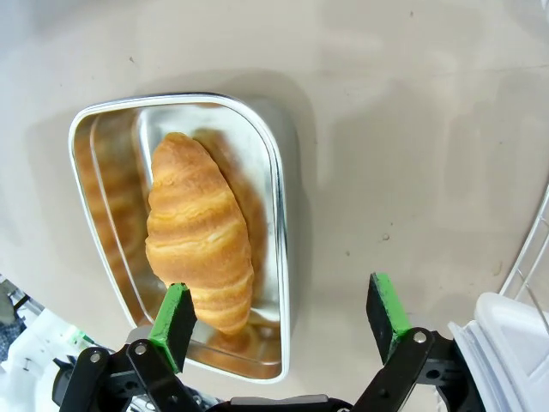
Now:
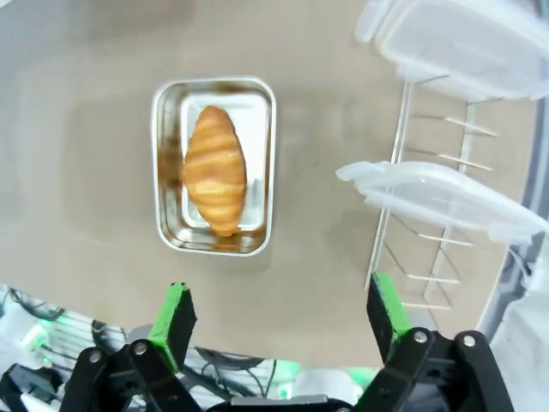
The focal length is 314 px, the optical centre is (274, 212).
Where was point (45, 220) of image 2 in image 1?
[40, 252]
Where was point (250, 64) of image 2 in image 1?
[243, 35]
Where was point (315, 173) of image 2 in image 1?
[382, 253]
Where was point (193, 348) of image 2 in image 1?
hidden
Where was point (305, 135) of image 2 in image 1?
[368, 184]
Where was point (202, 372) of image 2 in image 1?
hidden
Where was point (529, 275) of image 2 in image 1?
out of view
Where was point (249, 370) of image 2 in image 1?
hidden
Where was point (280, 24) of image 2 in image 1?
out of view
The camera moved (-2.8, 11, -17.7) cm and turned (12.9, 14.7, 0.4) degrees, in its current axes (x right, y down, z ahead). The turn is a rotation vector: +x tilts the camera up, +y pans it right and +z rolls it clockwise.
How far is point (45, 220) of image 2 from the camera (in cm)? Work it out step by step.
Same point in image 1: (40, 252)
Lens distortion: too large to triangulate
Estimated depth ≈ 40.8 cm
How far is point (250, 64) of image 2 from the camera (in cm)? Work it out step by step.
Same point in image 1: (243, 35)
Lens distortion: too large to triangulate
Estimated depth ≈ 32.9 cm
